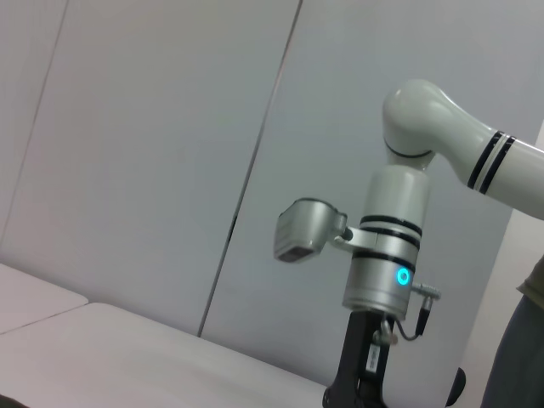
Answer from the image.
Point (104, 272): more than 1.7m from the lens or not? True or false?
False.
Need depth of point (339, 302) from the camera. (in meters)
0.803m.
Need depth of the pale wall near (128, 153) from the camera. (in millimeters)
863mm.
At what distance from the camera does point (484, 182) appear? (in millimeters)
500mm.
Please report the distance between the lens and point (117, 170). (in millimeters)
868mm.
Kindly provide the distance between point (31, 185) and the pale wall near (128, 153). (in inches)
7.3in.
